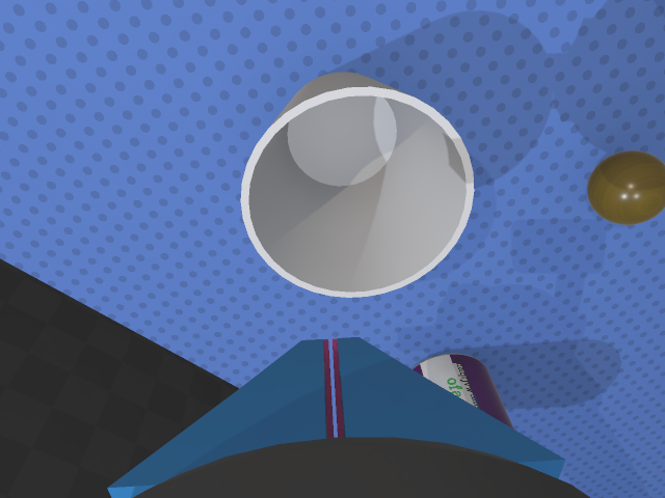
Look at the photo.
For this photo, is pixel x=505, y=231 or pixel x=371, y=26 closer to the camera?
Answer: pixel x=371, y=26
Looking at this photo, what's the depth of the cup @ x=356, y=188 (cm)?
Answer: 27.1
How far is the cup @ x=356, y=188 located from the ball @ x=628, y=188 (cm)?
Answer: 13.7
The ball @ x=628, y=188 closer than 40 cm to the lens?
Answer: Yes
